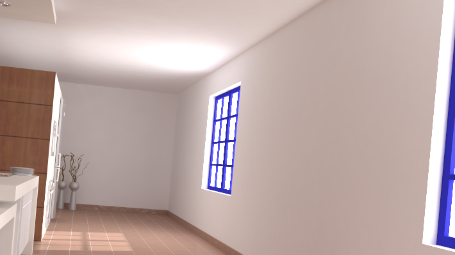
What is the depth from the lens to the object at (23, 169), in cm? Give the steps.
Edge pixels: (10, 169), (34, 169)
Real size across the line of sight ≈ 23.6 cm
Size in the image = 34 − 10 = 24 px
Focal length ≈ 570 px
Depth = focal length × real size ÷ size in the image = 570 × 23.6 ÷ 24 = 560.5 cm
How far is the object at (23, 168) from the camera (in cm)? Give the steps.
Edge pixels: (9, 168), (34, 168)
Real size across the line of sight ≈ 24.3 cm
Size in the image = 34 − 9 = 25 px
Depth = focal length × real size ÷ size in the image = 570 × 24.3 ÷ 25 = 554.0 cm
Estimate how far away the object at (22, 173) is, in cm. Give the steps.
Edge pixels: (12, 174), (33, 173)
Real size across the line of sight ≈ 21.2 cm
Size in the image = √((33 − 12)² + (174 − 173)²) = 21 px
Depth = focal length × real size ÷ size in the image = 570 × 21.2 ÷ 21 = 575.4 cm
